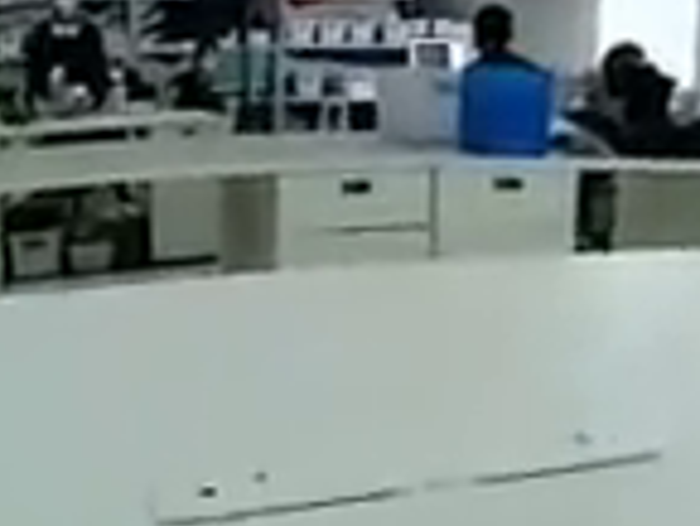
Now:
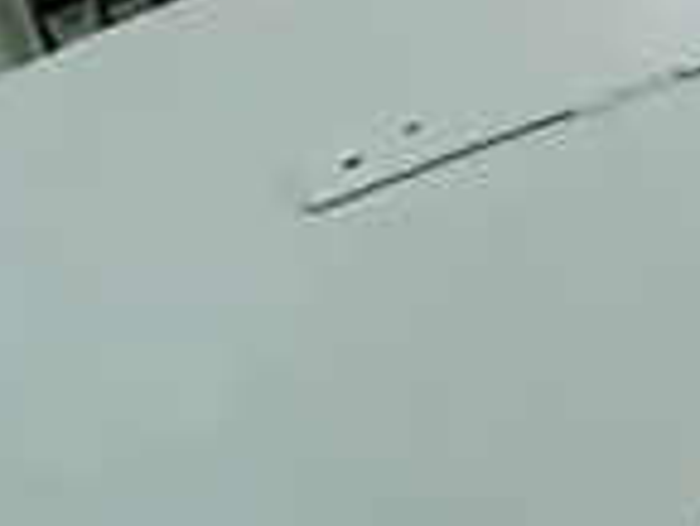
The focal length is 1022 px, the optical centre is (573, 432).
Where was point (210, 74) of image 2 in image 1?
[127, 372]
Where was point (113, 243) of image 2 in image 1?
[9, 501]
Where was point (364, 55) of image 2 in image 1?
[255, 396]
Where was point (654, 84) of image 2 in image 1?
[471, 483]
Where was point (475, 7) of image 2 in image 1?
[359, 374]
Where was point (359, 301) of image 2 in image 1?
out of view
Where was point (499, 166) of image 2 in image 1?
out of view
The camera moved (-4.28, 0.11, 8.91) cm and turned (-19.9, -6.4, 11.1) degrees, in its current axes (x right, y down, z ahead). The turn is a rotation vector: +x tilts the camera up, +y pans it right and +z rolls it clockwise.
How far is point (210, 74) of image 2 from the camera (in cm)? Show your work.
In image 1: (127, 372)
Lens distortion: too large to triangulate
Estimated depth ~ 60.9 cm
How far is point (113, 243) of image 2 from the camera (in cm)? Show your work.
In image 1: (9, 501)
Lens distortion: too large to triangulate
Estimated depth ~ 42.5 cm
